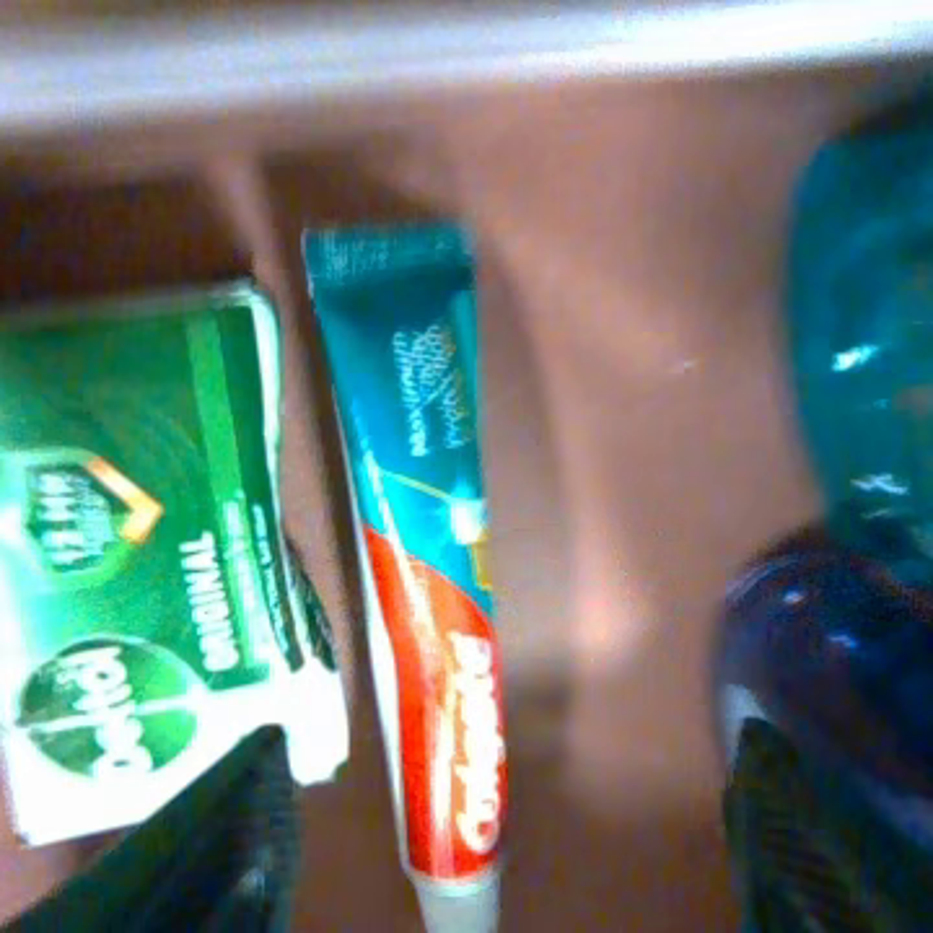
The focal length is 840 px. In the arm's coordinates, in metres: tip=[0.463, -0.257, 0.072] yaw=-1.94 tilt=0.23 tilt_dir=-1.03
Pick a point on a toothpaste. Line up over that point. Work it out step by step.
Toothpaste: pixel (390, 273)
Spot straight below the gripper: (469, 577)
Gap right in the image ~ -0.013 m
Gap up in the image ~ 0.052 m
Image right, in the arm's axes = (cos(yaw), sin(yaw)) = (cos(-1.94), sin(-1.94)) = (-0.361, -0.933)
Image up, in the arm's axes = (-sin(yaw), cos(yaw)) = (0.933, -0.361)
Move = gap right * image right + gap up * image up = -0.013 * (-0.361, -0.933) + 0.052 * (0.933, -0.361) = (0.053, -0.007) m
New position = tip + move = (0.463, -0.257) + (0.053, -0.007) = (0.516, -0.264) m
Distance to move = sqrt(0.053**2 + (-0.007)**2) = 0.053 m
Lined up before the move (within 0.02 m)? 0.053 >= 0.02, so no
